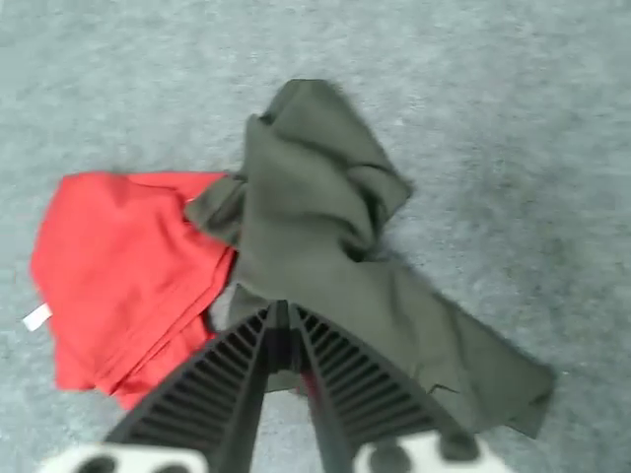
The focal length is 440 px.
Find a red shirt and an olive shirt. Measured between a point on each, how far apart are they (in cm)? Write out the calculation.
Red shirt: at (118, 255), depth ≈ 33.0 cm
Olive shirt: at (326, 227), depth ≈ 27.9 cm
Gap across the image ≈ 15.4 cm
Depth gap = 33.0 − 27.9 = 5.1 cm
Straight-line distance = √(gap across the image² + depth gap²) = √(15.4² + 5.1²) = 16.2 cm
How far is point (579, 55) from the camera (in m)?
0.321
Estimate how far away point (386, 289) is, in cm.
27.6
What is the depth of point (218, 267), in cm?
32.6
